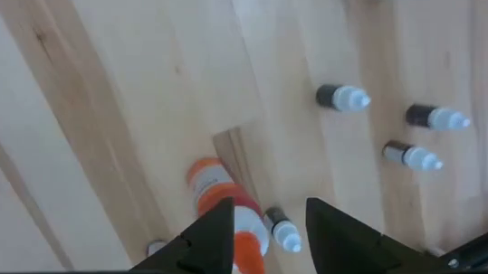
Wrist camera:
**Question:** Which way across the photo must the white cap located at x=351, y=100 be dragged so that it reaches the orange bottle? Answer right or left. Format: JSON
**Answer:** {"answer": "left"}

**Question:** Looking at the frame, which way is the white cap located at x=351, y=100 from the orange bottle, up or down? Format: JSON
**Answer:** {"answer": "up"}

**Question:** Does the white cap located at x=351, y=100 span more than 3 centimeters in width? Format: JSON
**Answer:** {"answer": false}

